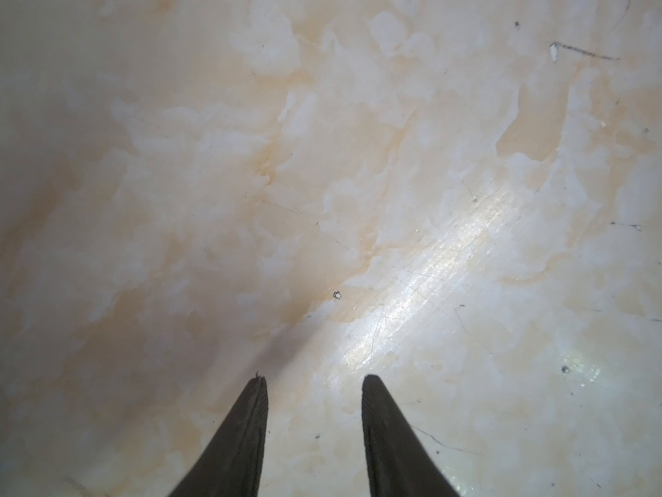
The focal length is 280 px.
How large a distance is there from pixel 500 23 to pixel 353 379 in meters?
0.166

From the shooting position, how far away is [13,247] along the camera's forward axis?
0.108 metres

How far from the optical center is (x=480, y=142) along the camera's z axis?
0.133m

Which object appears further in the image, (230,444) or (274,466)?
(274,466)

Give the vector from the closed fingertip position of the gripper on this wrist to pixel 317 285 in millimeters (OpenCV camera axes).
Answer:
(2, -33, 34)

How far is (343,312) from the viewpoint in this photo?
5.22 inches

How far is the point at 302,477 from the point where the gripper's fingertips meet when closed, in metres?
0.072

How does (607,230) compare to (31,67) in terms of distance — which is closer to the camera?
(31,67)

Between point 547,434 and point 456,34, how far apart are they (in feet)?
0.626

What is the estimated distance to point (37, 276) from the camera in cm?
11.0

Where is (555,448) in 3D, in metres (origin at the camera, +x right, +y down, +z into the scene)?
(0.117, 0.098, 0.159)

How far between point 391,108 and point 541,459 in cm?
18.6

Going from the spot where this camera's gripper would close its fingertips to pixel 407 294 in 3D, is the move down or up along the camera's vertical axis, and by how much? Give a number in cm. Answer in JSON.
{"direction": "up", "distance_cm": 2.8}

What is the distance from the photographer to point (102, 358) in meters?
0.118

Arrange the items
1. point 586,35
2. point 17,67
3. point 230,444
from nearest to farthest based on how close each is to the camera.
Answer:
point 230,444
point 17,67
point 586,35

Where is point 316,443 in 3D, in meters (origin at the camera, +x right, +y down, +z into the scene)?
(-0.008, 0.089, 0.138)

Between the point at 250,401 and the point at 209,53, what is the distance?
0.410 feet

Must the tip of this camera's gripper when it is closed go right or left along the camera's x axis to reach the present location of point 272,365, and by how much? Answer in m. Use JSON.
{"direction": "left", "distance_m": 0.019}

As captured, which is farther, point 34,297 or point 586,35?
point 586,35

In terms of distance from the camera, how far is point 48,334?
0.373 feet

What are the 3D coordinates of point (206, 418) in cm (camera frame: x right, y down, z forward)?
(-5.9, 7.5, 12.8)

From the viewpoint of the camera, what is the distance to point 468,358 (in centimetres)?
14.5

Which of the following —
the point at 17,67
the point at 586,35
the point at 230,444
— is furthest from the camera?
the point at 586,35

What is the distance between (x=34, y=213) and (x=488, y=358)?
0.217 m

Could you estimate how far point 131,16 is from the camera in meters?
0.105

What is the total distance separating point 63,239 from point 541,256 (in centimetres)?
22.0

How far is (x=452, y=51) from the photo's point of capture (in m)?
0.126
